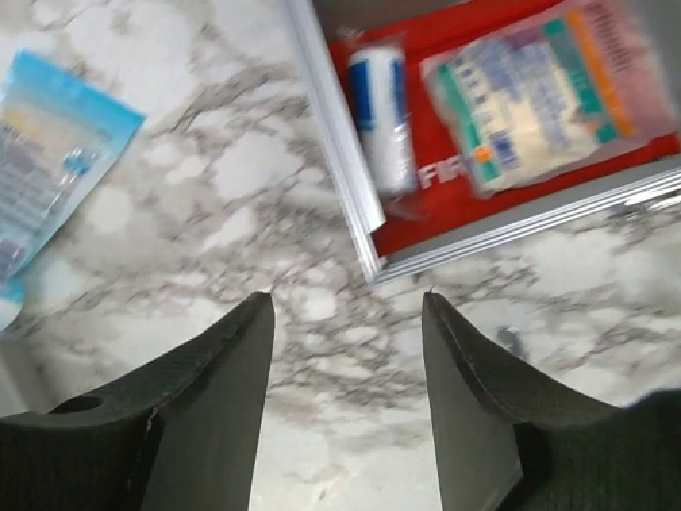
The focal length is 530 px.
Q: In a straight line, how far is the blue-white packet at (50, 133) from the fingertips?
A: 11.4 in
